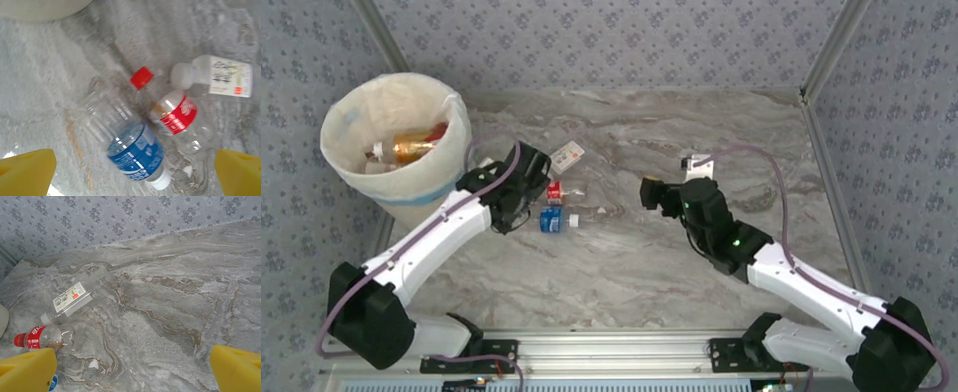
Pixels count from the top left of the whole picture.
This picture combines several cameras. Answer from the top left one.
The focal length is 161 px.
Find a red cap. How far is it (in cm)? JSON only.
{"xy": [142, 77], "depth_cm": 20.4}
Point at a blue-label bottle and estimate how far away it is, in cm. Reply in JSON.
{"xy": [134, 153], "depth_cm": 18.1}
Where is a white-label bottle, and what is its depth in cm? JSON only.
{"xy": [220, 75], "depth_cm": 23.8}
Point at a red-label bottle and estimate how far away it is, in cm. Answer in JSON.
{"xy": [177, 118], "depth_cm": 20.3}
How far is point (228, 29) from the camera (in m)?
0.309
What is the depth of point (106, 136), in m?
0.234
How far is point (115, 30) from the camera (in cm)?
23.8
